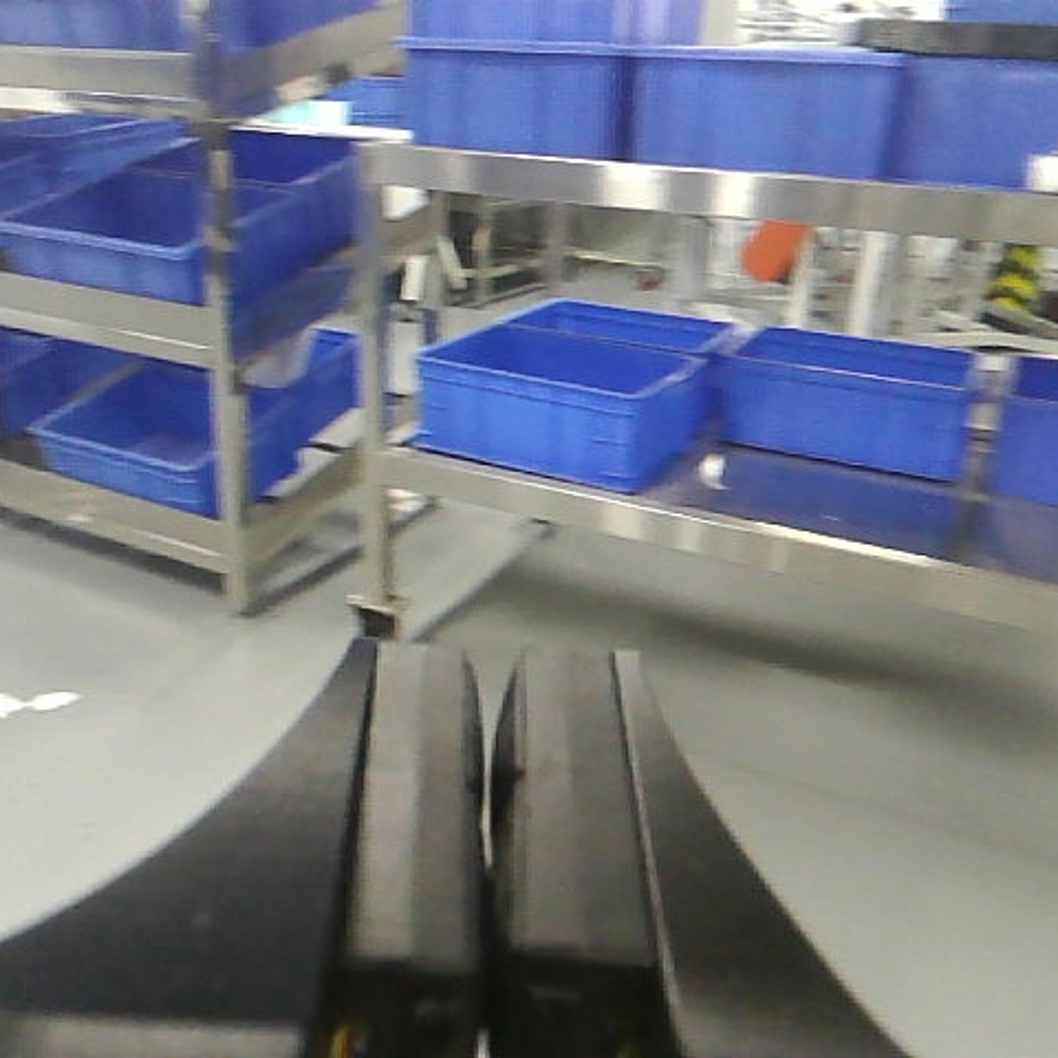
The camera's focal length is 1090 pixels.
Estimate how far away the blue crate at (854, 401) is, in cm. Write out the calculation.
Actual size ≈ 35.2 cm
Endpoints: (724, 383), (966, 417)
Size in pixels = √((966 - 724)² + (417 - 383)²) = 244 px
Depth = focal length · actual size / size in pixels = 1090 · 35.2 / 244 = 157.2 cm
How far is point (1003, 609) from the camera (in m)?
1.355
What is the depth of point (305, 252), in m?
2.037
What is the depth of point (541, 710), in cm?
10.2
